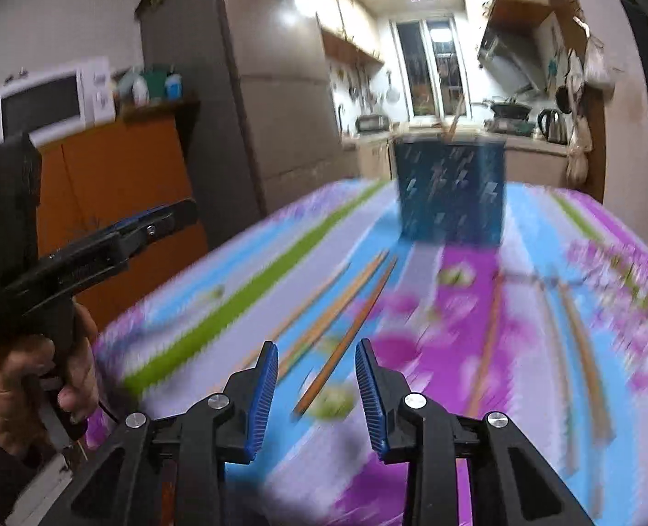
The distance from the camera to pixel <309, 254> is 39.1cm.
The segment joining pixel <290, 462> and pixel <458, 157> has a length of 33.0cm.
Of pixel <290, 462> and pixel <458, 157>, the camera is farther from pixel <458, 157>.
The real-world distance between pixel <309, 254> and pixel <314, 164> is approximately 75.3cm.
Measured in 3D, the distance from pixel <141, 311> to pixel <236, 314> is 16.1cm.
